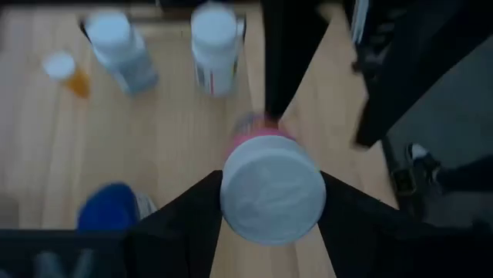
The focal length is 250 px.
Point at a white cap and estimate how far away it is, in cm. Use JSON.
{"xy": [58, 62], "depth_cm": 39.9}
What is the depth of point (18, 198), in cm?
38.9
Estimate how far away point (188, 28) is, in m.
0.34
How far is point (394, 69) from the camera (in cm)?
9.4
